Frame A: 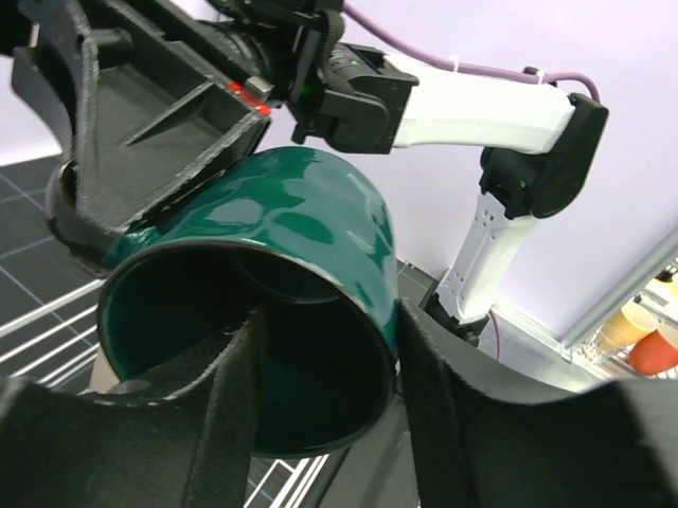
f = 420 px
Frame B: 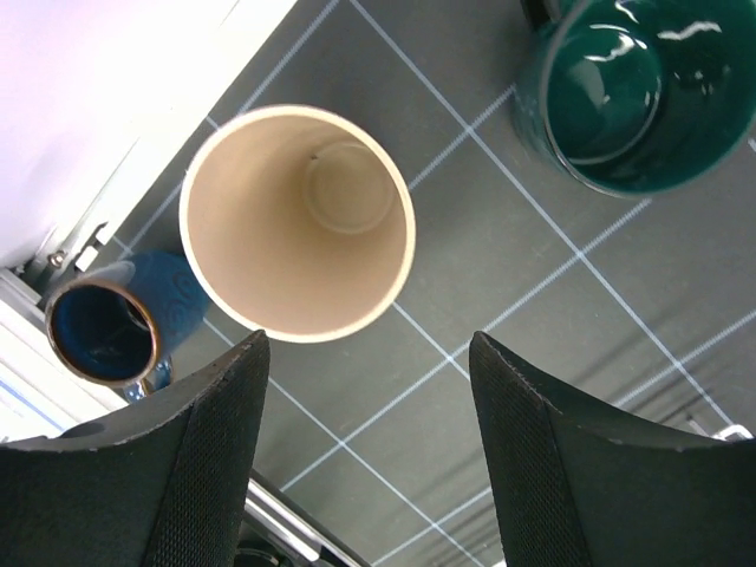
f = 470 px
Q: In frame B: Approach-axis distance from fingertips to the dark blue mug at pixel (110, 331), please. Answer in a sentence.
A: Depth-wise, along the approach, the dark blue mug at pixel (110, 331) lies in front of the fingers by 7.8 cm.
